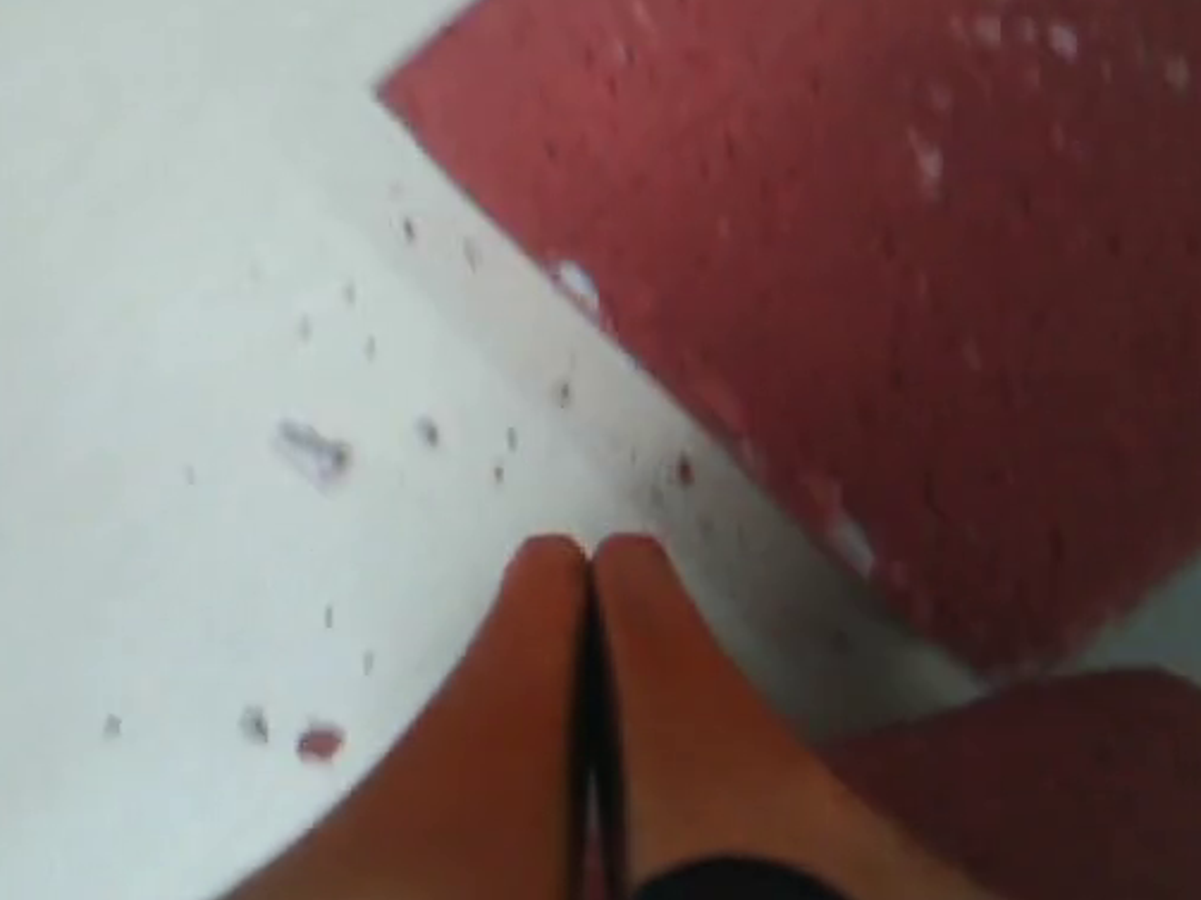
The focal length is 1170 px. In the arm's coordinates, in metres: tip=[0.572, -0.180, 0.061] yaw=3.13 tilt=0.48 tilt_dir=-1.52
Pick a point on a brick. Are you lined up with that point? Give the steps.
Brick: pixel (939, 156)
Going straight down, the gripper lands at: (597, 562)
Gap right in the picture ≈ 0.045 m
Gap up in the picture ≈ 0.058 m
Picture right, in the arm's axes = (cos(yaw), sin(yaw)) = (cos(3.13), sin(3.13)) = (-1.000, 0.012)
Picture up, in the arm's axes = (-sin(yaw), cos(yaw)) = (-0.012, -1.000)
Move = gap right × picture right + gap up × picture up = 0.045 × (-1.000, 0.012) + 0.058 × (-0.012, -1.000) = (-0.046, -0.057) m
Target = tip + move = (0.572, -0.180) + (-0.046, -0.057) = (0.526, -0.237) m
Length of the move = √((-0.046)² + (-0.057)²) = 0.073 m
Lined up (within 0.02 m)? 0.073 ≥ 0.02, so no
